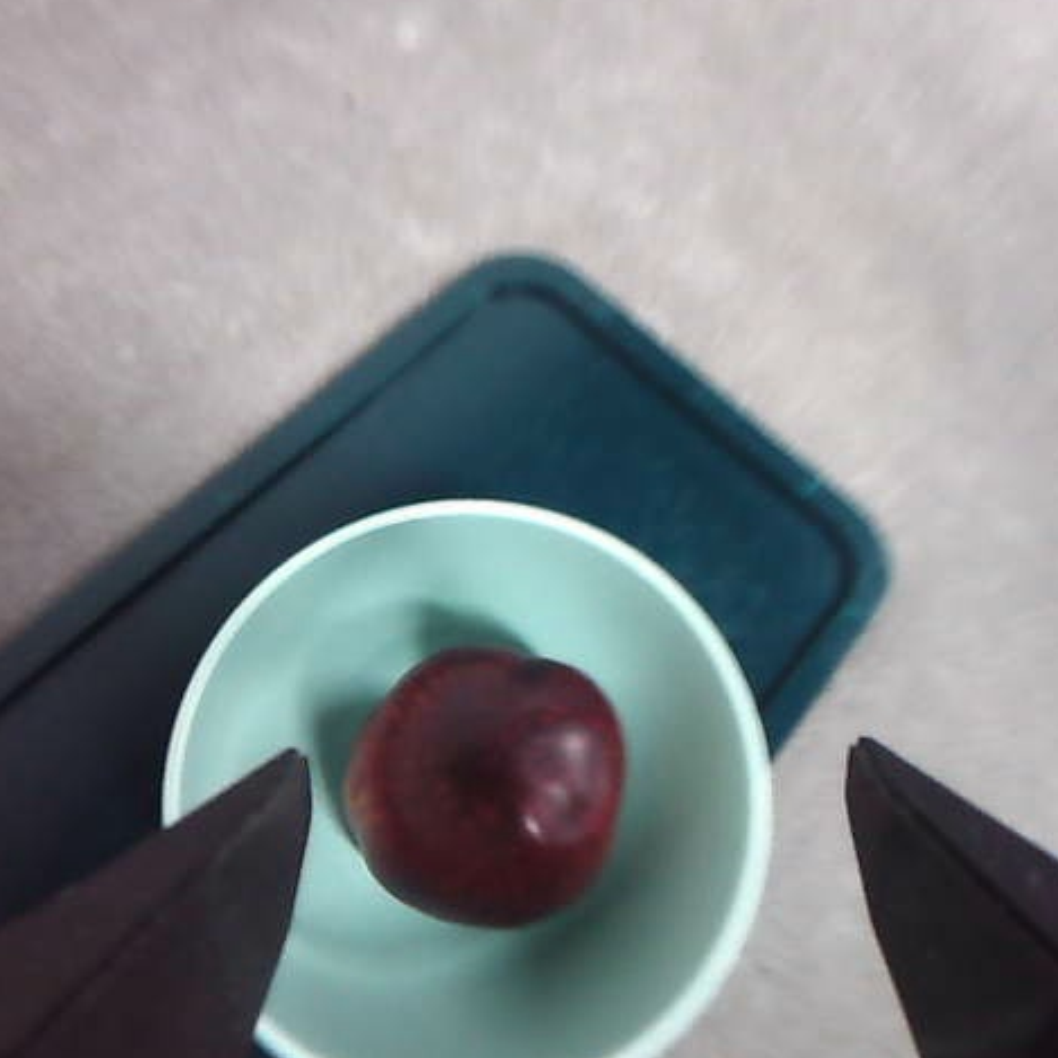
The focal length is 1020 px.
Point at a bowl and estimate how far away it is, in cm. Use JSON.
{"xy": [702, 659], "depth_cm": 23.8}
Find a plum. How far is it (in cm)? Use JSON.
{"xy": [486, 786], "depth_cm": 20.6}
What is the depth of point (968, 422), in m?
0.355
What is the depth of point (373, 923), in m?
0.248
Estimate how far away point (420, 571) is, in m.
0.253
